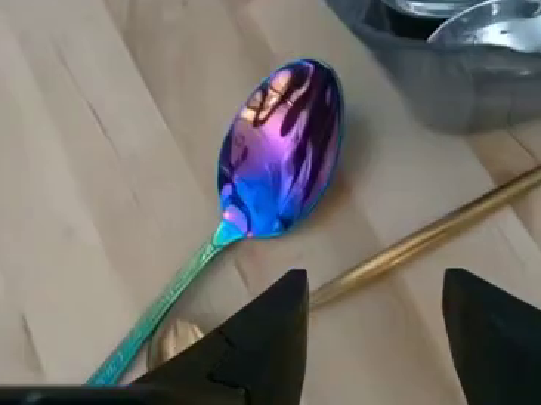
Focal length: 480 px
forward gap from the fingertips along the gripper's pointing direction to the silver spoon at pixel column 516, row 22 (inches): 2
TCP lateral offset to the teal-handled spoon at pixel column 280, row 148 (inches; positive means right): -1
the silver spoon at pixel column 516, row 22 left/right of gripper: right
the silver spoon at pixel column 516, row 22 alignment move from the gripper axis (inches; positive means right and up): 2, 2
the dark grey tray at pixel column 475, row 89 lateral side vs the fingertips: right
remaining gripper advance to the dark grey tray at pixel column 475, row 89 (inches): 2
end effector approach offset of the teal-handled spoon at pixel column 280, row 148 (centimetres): 5
